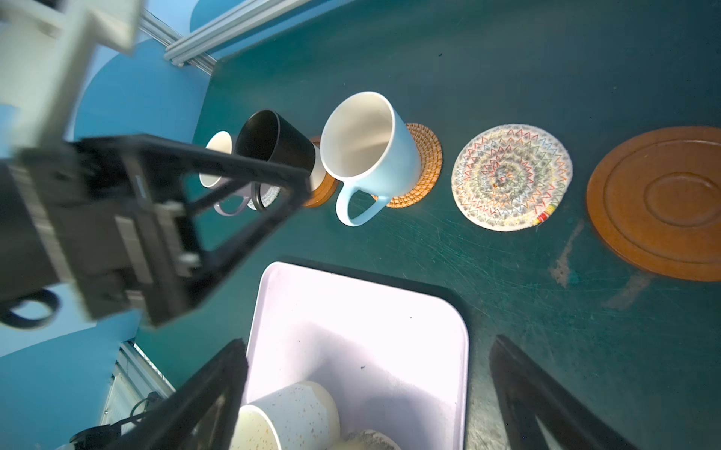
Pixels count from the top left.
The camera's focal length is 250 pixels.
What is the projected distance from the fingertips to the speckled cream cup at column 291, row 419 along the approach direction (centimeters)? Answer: 7.0 centimeters
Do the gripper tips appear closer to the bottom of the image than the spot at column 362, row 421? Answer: no
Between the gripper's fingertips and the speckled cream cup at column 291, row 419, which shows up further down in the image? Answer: the speckled cream cup at column 291, row 419
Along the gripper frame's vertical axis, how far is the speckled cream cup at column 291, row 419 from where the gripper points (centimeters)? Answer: down 19.3 centimeters
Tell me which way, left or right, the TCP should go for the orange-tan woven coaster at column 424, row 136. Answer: right
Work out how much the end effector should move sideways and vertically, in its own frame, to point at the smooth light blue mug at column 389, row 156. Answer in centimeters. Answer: right 2.7 centimeters, up 2.4 centimeters
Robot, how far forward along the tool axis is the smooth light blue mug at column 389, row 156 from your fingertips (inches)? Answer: 6.2 inches
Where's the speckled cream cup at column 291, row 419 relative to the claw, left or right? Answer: left
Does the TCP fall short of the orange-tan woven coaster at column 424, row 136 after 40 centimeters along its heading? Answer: no
